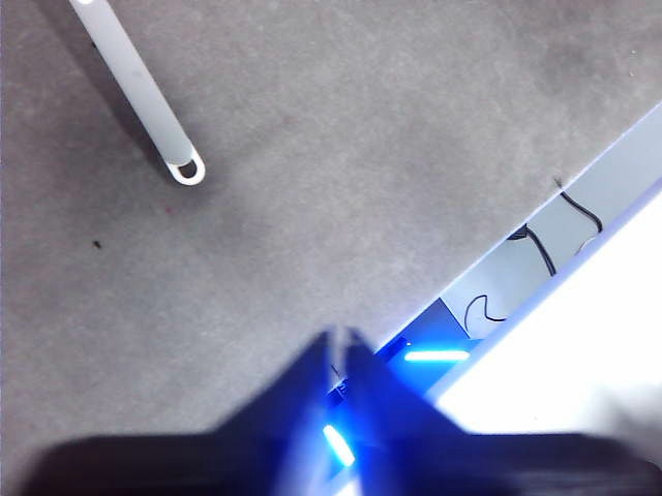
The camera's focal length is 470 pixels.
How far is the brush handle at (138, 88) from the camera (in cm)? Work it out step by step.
Actual size ≈ 1.9 cm
Edges: (125, 97), (153, 80)
Size in pixels = √((153 - 125)² + (97 - 80)²) = 33 px
Depth = focal length × actual size / size in pixels = 470 × 1.9 / 33 = 27.1 cm
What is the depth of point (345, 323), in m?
0.30
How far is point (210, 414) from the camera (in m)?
0.27
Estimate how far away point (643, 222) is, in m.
0.37
